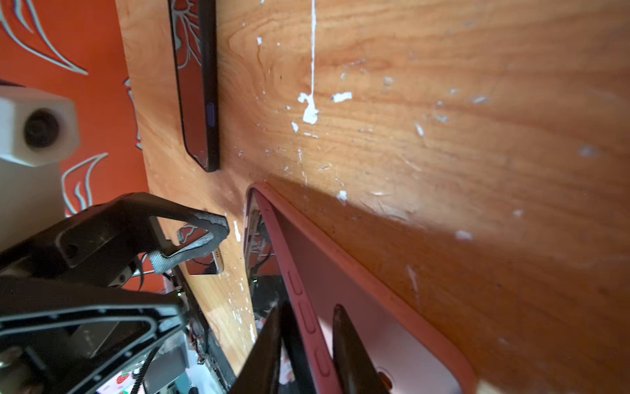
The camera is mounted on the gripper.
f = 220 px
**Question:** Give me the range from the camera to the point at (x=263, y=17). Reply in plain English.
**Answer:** The distance between the lens and the point at (x=263, y=17) is 124 millimeters.

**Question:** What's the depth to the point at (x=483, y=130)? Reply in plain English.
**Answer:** The estimated depth of the point at (x=483, y=130) from the camera is 65 millimeters.

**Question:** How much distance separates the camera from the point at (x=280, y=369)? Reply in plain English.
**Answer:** The point at (x=280, y=369) is at a depth of 88 millimeters.

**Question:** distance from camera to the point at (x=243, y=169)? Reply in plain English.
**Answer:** The range from the camera to the point at (x=243, y=169) is 176 millimeters.

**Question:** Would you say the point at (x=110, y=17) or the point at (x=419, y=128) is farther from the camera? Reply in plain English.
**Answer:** When the point at (x=110, y=17) and the point at (x=419, y=128) are compared by camera distance, the farther is the point at (x=110, y=17).

